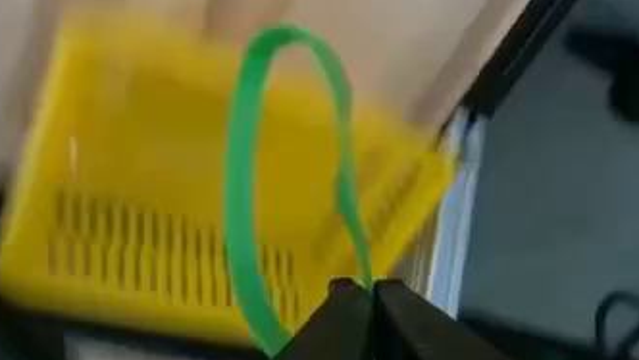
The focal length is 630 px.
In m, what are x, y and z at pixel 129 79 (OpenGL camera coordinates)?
(-0.079, 0.041, -0.258)

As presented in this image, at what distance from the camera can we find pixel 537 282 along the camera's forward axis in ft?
1.34

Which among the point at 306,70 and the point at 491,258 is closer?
the point at 306,70

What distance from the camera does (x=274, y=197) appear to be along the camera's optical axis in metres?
0.30

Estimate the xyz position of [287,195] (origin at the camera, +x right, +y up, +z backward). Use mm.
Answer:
(-16, -8, -304)

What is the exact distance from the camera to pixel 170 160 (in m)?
0.28

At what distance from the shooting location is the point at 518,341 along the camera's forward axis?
16.97 inches

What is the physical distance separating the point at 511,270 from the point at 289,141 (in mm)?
190

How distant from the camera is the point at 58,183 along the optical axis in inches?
10.28

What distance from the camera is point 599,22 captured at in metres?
0.30

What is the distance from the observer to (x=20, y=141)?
26.7 cm

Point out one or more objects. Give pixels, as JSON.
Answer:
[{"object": "green rubber band", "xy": [274, 162]}]

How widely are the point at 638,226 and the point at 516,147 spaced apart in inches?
4.94

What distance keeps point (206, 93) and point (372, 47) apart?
7.6 centimetres

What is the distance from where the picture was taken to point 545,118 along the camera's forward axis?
0.33 meters

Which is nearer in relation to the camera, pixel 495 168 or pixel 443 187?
pixel 443 187

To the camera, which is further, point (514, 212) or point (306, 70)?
point (514, 212)

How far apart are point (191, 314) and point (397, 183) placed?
10.8 cm
